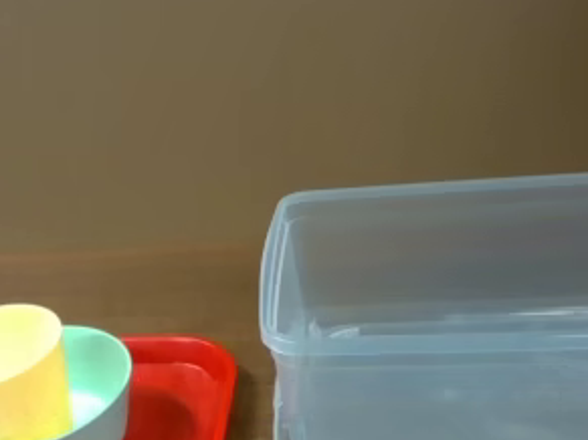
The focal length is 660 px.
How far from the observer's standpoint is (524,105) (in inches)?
22.36

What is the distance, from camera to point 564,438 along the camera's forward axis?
0.303 metres

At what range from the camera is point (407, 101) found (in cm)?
57.1

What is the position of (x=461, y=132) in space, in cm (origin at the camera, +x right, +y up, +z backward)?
(14.3, 7.5, -58.0)

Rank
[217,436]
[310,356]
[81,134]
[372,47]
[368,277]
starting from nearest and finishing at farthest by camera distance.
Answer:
[310,356]
[217,436]
[368,277]
[372,47]
[81,134]

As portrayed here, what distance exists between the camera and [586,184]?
423mm

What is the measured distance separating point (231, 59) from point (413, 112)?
0.529ft

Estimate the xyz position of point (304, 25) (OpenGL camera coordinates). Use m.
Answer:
(0.007, 0.159, -0.549)

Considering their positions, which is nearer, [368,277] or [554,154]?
[368,277]

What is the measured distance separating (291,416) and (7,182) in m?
0.434

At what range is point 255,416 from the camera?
0.390 m

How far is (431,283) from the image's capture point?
1.504 feet

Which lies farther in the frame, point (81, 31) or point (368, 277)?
point (81, 31)

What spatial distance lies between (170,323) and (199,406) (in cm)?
11.3

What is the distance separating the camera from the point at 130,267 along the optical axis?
0.596m

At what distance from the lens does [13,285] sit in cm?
57.9

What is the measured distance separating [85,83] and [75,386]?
0.294 meters

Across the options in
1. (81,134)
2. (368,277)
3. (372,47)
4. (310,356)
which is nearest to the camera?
(310,356)

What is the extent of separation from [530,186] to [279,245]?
6.65 inches

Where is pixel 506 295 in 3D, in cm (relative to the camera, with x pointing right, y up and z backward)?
(14.5, -5.3, -46.2)

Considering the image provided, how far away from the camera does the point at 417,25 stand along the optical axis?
0.546 m

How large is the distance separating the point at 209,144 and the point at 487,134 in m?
0.242
